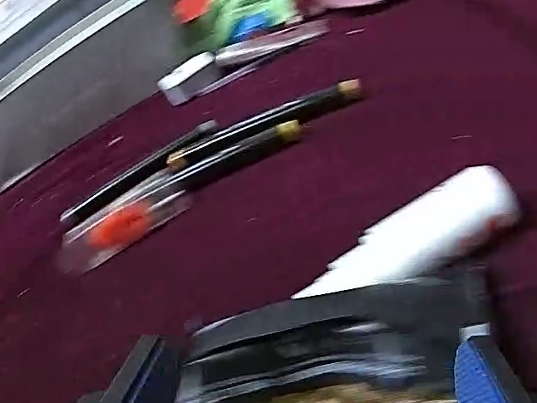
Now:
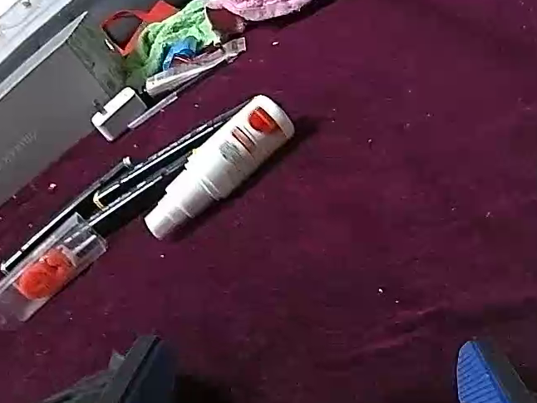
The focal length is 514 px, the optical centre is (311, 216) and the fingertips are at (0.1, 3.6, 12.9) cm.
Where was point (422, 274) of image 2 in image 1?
[504, 258]
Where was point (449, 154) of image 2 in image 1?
[526, 159]
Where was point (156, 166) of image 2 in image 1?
[244, 133]
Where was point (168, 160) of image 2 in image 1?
[256, 129]
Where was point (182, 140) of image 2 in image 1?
[271, 112]
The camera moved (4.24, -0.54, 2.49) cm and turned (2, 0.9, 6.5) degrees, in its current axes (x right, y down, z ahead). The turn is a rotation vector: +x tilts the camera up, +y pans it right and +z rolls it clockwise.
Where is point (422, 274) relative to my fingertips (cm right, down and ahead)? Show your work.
Match in image 1: (504, 258)
Lens distortion: too large to triangulate
Estimated depth ≈ 18.3 cm
Right of the camera = (x - centre x) × depth / focal length = (422 - 311) × 18.3 / 514 = 4.0 cm
Down from the camera = (y - centre y) × depth / focal length = (274 - 216) × 18.3 / 514 = 2.1 cm
Offset = (right, down, depth) - fingertips = (4.0, 2.1, 18.3) - (0.1, 3.6, 12.9) = (3.9, -1.5, 5.4) cm
Between the fingers? no
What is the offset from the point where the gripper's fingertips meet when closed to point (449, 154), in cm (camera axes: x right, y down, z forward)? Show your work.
Match in image 1: (526, 159)
Lens distortion: too large to triangulate
Estimated depth ≈ 21.9 cm
Right of the camera ≈ 6.1 cm
Down from the camera ≈ -2.7 cm
Offset = (right, down, depth) - fingertips = (6.1, -2.7, 21.9) - (0.1, 3.6, 12.9) = (6.0, -6.3, 9.0) cm
Between the fingers? no
